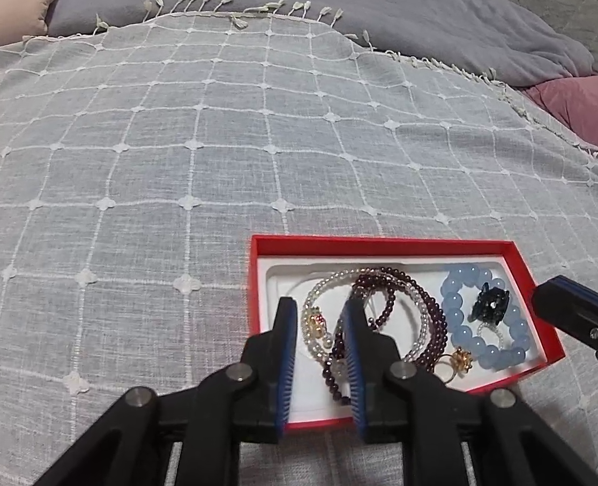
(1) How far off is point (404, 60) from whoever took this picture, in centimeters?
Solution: 53.3 cm
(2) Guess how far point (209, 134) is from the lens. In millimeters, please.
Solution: 290 mm
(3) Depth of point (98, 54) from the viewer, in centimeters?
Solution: 38.3 cm
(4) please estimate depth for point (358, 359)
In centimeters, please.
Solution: 8.9 cm
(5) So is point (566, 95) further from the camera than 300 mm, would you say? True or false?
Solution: True
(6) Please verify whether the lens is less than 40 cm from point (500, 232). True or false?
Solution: True
